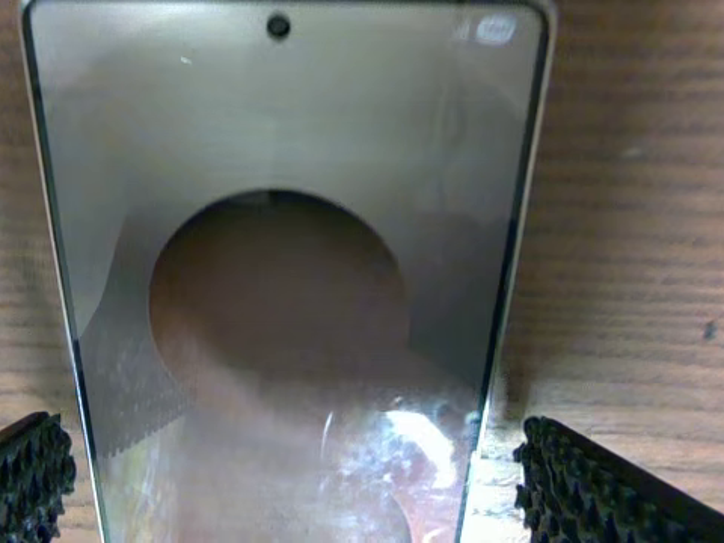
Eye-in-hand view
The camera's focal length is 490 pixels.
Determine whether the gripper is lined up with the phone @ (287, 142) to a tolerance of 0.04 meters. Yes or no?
No
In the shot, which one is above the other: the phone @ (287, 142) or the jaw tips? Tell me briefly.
In the shot, the phone @ (287, 142) is above the jaw tips.
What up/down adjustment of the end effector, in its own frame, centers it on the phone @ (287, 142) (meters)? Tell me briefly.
Go 0.057 meters up.
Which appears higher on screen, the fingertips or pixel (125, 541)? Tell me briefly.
The fingertips are higher in the image.
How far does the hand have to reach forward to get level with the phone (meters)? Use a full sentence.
For the fingertips to be even with the phone, the arm must advance 0.008 meters.
